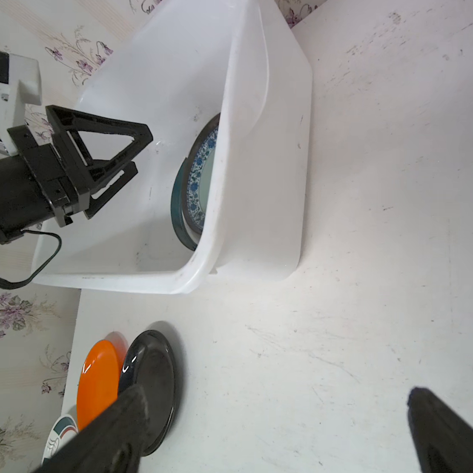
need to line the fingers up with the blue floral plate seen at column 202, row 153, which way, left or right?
Left
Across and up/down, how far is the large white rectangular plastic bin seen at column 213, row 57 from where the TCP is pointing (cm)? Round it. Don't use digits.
Eight centimetres to the left, twelve centimetres up
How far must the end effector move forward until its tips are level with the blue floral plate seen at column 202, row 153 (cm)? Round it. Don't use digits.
Thirty-six centimetres
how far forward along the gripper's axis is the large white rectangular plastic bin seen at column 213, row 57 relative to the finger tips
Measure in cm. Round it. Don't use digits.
Thirty-nine centimetres
